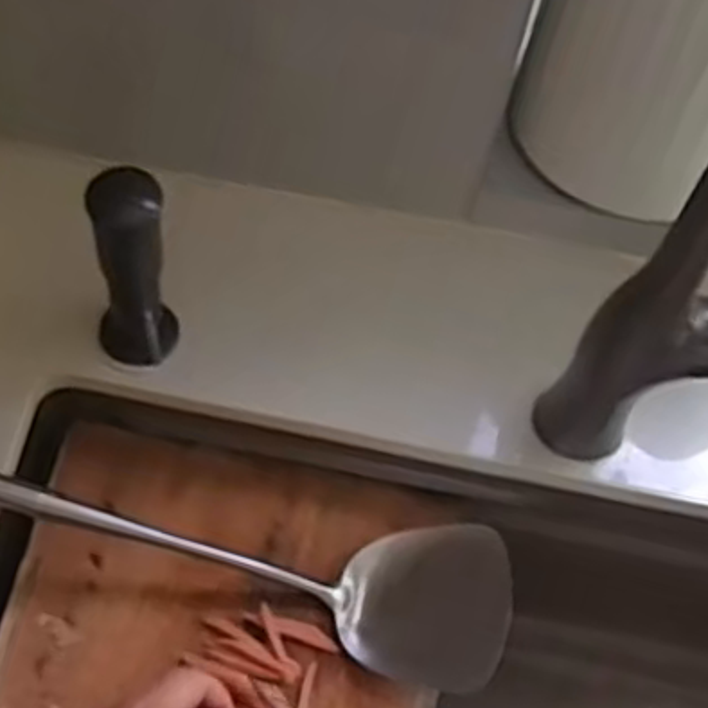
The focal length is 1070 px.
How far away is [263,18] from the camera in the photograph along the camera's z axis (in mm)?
699

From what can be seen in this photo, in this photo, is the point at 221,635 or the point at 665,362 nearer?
the point at 665,362

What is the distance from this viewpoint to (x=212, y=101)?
0.705 meters

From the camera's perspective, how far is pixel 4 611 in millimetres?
583

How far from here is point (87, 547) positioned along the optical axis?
609 millimetres

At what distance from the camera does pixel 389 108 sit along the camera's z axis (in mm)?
714

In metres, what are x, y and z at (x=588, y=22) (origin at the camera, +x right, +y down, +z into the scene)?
(0.115, -0.162, 0.576)

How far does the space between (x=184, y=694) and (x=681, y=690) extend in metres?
0.404

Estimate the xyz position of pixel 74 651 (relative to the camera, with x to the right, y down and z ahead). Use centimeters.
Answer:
(-15.7, 16.7, 57.4)

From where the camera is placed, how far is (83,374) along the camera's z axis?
0.647 m

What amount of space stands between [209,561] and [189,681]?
99 mm

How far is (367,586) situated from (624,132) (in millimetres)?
276

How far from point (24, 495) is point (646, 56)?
384 mm

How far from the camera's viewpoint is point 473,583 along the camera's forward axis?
577 millimetres

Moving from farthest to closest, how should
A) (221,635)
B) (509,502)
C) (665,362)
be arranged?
(509,502) > (221,635) > (665,362)

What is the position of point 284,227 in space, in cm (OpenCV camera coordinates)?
(-4.4, -7.6, 67.2)

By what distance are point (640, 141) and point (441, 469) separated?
8.20 inches

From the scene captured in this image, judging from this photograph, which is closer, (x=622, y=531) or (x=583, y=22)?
(x=583, y=22)

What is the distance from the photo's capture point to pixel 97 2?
2.152 feet

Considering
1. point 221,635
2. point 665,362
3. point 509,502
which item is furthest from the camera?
point 509,502

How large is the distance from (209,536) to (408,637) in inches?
5.18

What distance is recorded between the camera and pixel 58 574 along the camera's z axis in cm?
59.8

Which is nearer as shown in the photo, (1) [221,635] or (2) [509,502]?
(1) [221,635]
